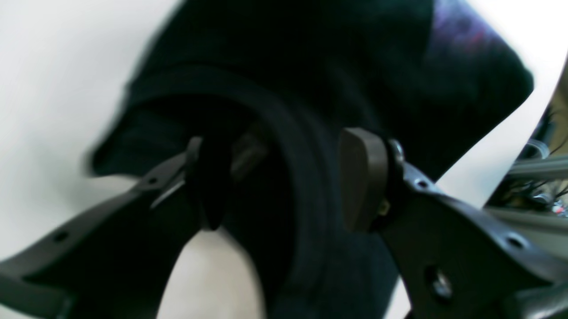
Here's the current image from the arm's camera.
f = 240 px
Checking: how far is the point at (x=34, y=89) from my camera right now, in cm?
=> approximately 19.2 centimetres
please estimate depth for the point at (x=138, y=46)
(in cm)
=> approximately 20.4 centimetres
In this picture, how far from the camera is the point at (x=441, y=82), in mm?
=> approximately 238 millimetres
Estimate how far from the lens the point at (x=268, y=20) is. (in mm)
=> approximately 217 millimetres
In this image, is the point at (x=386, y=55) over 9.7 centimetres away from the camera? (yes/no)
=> yes
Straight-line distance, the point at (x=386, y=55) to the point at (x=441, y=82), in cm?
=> approximately 6.3 centimetres
